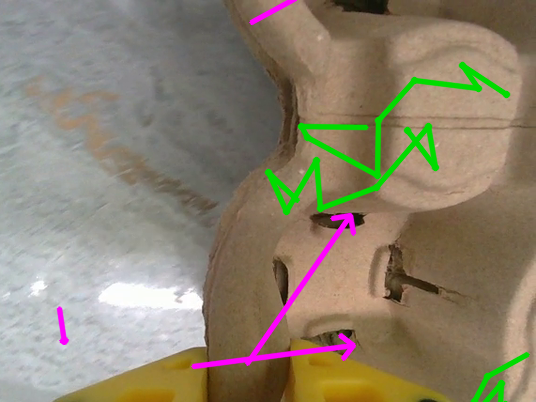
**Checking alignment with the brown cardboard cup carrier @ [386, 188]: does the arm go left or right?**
Right.

